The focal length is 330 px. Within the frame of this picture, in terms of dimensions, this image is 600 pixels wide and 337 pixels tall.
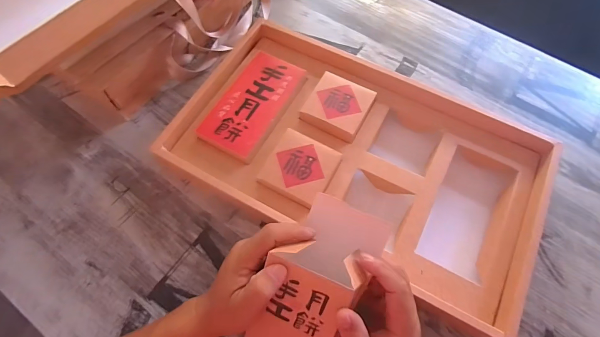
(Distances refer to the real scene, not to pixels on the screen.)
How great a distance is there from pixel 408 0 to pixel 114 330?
728 mm

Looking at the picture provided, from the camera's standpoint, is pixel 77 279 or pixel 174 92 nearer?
pixel 77 279

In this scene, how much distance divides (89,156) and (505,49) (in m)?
0.72

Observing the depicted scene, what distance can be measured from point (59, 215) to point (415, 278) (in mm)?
483

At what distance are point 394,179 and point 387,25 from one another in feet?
1.06

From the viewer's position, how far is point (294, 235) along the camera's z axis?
0.33 meters

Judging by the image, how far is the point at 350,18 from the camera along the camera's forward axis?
0.63 metres

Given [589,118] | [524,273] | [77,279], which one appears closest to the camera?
[524,273]

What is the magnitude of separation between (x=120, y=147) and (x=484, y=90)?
23.33 inches

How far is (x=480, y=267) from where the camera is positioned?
416 mm

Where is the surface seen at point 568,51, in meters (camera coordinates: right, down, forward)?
(0.902, -0.393, 1.119)

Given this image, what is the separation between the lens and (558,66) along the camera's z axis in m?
0.57

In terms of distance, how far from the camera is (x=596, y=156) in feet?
1.67

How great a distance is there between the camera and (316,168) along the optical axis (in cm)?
43.7

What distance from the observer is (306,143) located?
455 millimetres

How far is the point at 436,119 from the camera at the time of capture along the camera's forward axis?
1.621ft

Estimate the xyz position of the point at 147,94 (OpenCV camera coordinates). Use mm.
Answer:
(-252, -122, 553)

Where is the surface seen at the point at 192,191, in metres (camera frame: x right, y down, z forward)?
(-0.156, 0.033, 0.486)

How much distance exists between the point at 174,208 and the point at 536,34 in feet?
4.35

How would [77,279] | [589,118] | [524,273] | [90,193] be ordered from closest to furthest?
1. [524,273]
2. [77,279]
3. [90,193]
4. [589,118]

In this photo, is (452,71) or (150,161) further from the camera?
(452,71)

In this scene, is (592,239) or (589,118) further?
(589,118)

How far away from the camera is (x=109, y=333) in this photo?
0.40 meters
